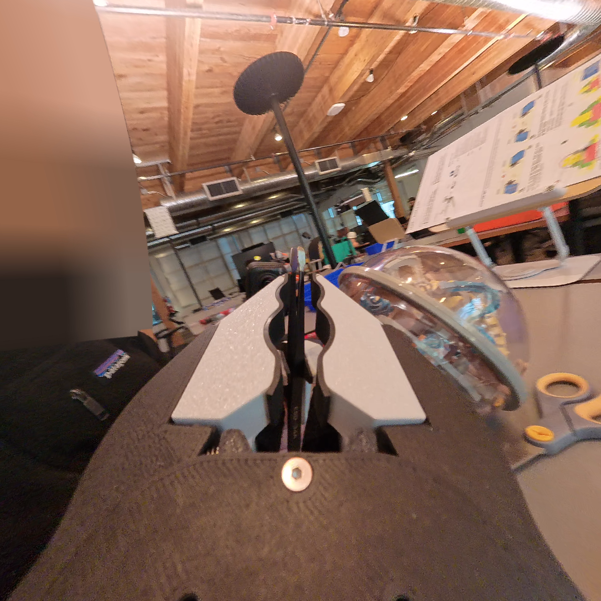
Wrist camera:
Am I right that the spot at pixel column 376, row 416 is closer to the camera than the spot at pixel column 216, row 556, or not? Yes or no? No
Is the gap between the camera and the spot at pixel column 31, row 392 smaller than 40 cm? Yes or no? Yes
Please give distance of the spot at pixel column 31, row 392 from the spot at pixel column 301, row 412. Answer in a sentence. I'd say 22.3 cm.
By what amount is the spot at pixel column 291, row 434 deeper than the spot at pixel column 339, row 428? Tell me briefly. 5.9 cm, approximately.
